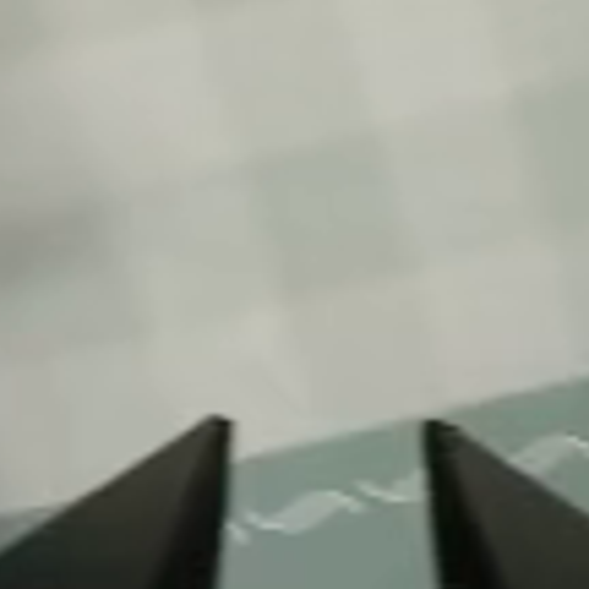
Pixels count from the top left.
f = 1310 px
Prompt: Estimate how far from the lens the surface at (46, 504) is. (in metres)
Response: 0.37

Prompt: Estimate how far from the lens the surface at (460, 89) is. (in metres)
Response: 0.35

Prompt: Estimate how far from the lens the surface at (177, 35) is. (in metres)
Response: 0.35

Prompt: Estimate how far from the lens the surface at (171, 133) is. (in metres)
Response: 0.35

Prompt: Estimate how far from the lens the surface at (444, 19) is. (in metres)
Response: 0.35

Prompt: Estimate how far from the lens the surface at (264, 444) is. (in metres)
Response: 0.37

